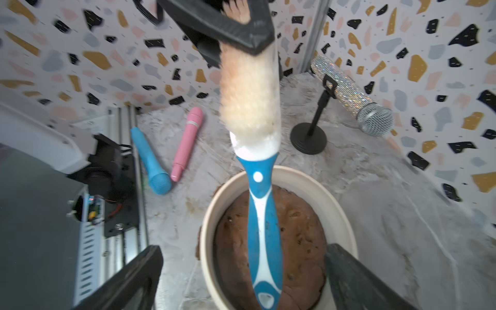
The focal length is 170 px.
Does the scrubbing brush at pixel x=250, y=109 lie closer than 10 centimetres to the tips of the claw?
yes

